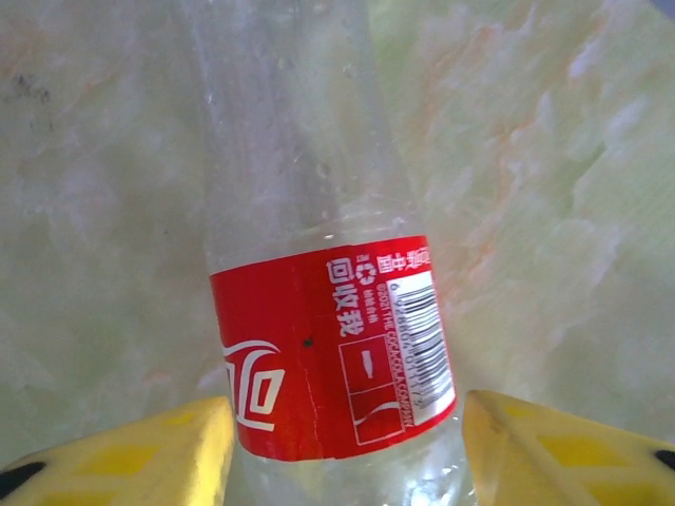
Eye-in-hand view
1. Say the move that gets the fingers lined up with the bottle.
left by 0.0 inches; up by 0.3 inches
